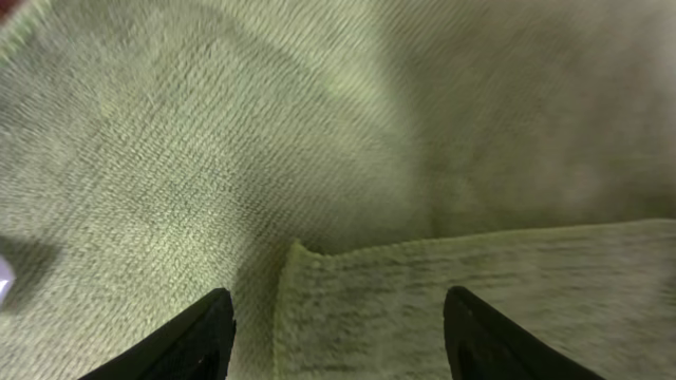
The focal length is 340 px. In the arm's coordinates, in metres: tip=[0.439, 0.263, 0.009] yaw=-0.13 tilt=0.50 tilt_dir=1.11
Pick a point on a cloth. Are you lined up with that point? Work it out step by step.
Cloth: at (226, 127)
Spot straight below the gripper: (328, 302)
Error right in the image ≈ -0.031 m
Error up in the image ≈ 0.053 m
Image right, in the arm's axes = (cos(yaw), sin(yaw)) = (cos(-0.13), sin(-0.13)) = (0.992, -0.130)
Image up, in the arm's axes = (-sin(yaw), cos(yaw)) = (0.130, 0.992)
Move = error right * image right + error up * image up = -0.031 * (0.992, -0.130) + 0.053 * (0.130, 0.992) = (-0.024, 0.057) m
Goal = tip + move = (0.439, 0.263) + (-0.024, 0.057) = (0.415, 0.320) m
Distance to move = sqrt((-0.024)^2 + 0.057^2) = 0.062 m
Lined up (within 0.02 m)? 0.062 >= 0.02, so no
